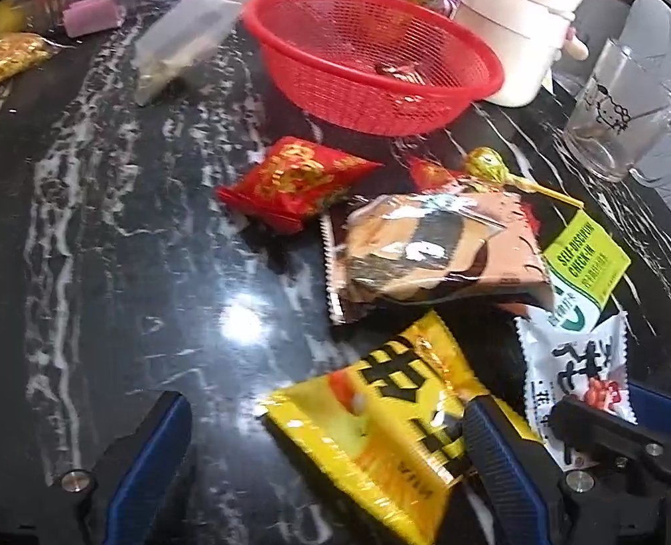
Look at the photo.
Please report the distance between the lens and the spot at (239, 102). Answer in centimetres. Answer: About 25.0 centimetres.
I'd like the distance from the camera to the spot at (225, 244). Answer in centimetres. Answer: About 18.3 centimetres.
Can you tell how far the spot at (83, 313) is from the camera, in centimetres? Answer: About 14.9 centimetres.
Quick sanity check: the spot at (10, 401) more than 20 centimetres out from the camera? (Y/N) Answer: N.
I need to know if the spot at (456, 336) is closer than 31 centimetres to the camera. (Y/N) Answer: Y.
